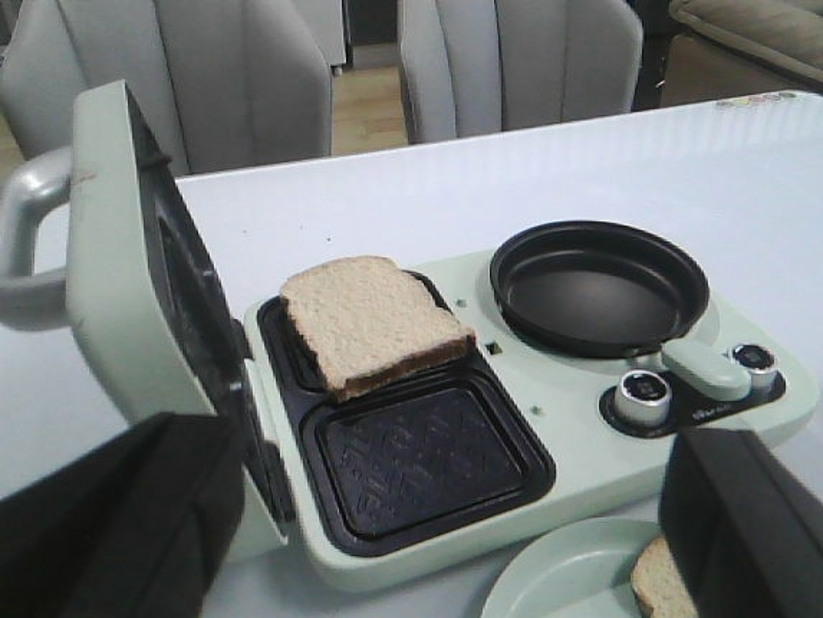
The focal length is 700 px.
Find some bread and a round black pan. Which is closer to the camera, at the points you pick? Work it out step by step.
Bread: at (371, 324), depth ≈ 48.8 cm
Round black pan: at (589, 288), depth ≈ 56.4 cm
Depths: 48.8 < 56.4
Closer: bread
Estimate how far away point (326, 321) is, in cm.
49.1
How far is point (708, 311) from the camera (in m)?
0.535
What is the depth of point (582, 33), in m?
1.329
